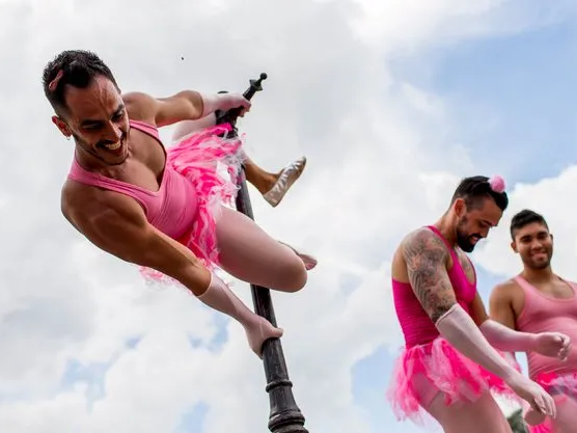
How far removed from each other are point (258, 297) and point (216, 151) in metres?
0.70

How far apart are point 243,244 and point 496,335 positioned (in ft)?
5.00

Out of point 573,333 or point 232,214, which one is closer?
point 232,214

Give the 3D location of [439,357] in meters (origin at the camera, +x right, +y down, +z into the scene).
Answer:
(0.68, 0.63, 4.09)

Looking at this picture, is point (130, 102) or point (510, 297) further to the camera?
point (510, 297)

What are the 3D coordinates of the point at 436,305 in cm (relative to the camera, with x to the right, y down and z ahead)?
(65, 39, 402)

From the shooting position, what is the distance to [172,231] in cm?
366

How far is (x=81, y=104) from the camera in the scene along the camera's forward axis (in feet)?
10.3

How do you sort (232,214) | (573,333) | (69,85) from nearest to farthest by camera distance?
(69,85) → (232,214) → (573,333)

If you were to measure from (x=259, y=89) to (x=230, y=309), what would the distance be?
1003mm

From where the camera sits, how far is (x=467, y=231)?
4.36m

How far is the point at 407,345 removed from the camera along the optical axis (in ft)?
14.0

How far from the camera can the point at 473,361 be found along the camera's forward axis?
13.3 ft

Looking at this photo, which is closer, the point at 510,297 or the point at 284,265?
the point at 284,265

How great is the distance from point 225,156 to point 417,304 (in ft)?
3.72

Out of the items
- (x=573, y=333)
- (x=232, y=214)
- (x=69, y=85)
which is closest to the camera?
(x=69, y=85)

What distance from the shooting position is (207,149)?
3.92 metres

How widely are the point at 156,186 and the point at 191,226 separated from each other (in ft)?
0.90

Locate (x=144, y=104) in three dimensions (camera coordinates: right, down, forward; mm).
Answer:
(-575, -448, 3627)

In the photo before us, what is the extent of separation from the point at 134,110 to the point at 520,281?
8.29 ft

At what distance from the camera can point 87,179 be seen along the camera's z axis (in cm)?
326

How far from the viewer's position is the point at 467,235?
4.36 metres

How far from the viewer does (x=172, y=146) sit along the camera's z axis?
4.02m
